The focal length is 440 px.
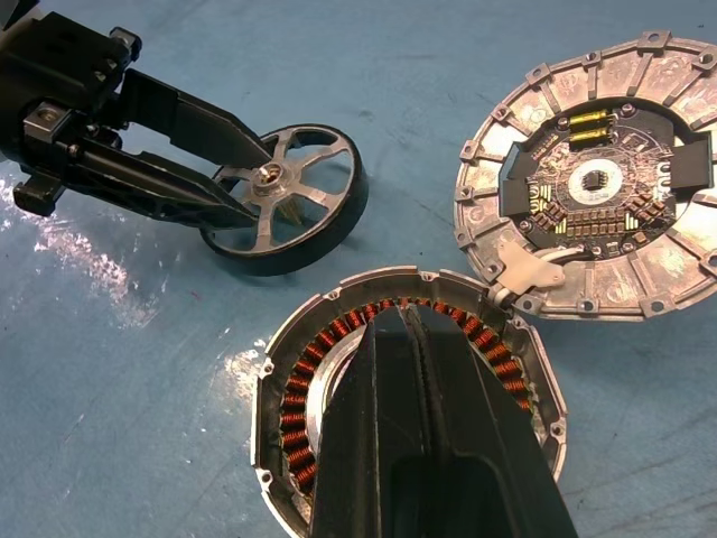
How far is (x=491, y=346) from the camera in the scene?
0.481 feet

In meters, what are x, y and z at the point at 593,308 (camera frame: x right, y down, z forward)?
(0.070, 0.011, 0.129)

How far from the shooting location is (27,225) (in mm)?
279

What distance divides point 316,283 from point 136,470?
0.10m

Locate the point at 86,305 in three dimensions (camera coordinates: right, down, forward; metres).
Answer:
(-0.138, 0.017, 0.230)

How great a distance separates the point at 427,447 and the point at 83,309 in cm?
22.5

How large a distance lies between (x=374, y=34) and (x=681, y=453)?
0.31 meters

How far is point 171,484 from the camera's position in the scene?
16.8 centimetres

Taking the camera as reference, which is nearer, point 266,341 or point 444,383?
point 444,383

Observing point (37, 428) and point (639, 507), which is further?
point (37, 428)

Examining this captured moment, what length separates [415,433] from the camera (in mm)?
62

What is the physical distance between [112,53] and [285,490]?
17.7 cm

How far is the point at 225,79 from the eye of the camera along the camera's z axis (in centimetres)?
33.5

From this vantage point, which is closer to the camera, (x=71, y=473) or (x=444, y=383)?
(x=444, y=383)

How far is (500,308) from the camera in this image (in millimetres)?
146

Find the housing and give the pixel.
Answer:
[294, 392]

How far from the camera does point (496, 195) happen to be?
15.9cm

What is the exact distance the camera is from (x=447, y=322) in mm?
90
